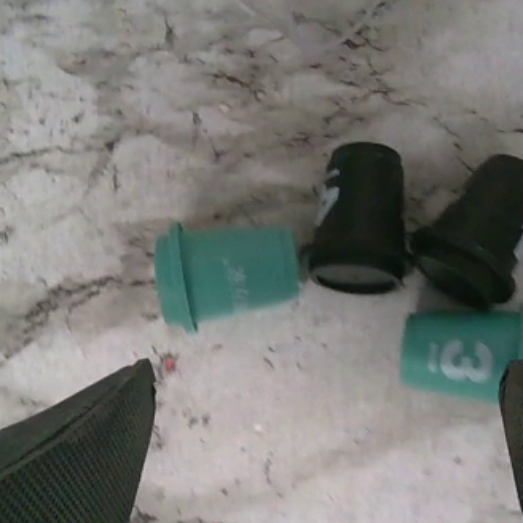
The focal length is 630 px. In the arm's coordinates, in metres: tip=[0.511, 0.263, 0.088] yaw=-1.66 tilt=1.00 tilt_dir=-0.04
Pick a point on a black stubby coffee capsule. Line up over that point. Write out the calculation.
Black stubby coffee capsule: at (469, 251)
Going straight down, the gripper lands at: (338, 381)
Gap right in the image ≈ 0.041 m
Gap up in the image ≈ 0.038 m
Image right, in the arm's axes = (cos(yaw), sin(yaw)) = (cos(-1.66), sin(-1.66)) = (-0.089, -0.996)
Image up, in the arm's axes = (-sin(yaw), cos(yaw)) = (0.996, -0.089)
Move = gap right × image right + gap up × image up = 0.041 × (-0.089, -0.996) + 0.038 × (0.996, -0.089) = (0.034, -0.044) m
Goal = tip + move = (0.511, 0.263) + (0.034, -0.044) = (0.545, 0.219) m
Distance to move = √(0.034² + (-0.044)²) = 0.056 m
Lined up before moving (within 0.02 m)? 0.056 ≥ 0.02, so no
